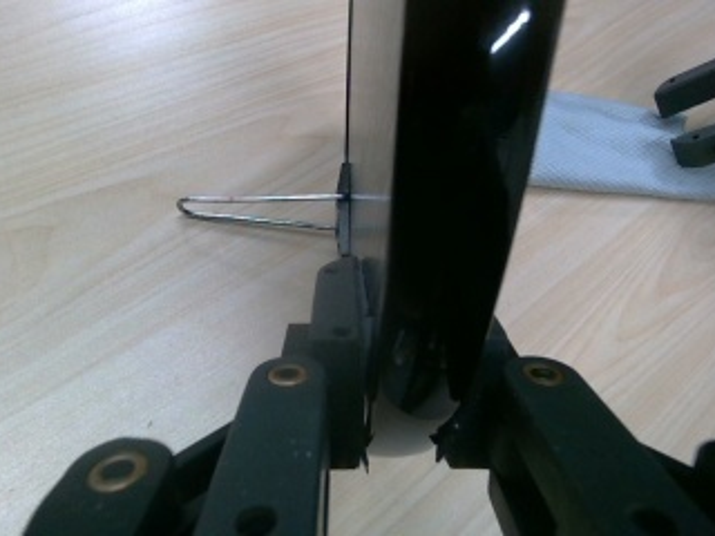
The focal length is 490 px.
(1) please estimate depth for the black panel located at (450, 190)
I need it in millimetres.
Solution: 53 mm.
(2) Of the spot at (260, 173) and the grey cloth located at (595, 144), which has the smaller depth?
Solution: The spot at (260, 173).
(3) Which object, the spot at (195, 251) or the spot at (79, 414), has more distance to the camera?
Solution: The spot at (195, 251).
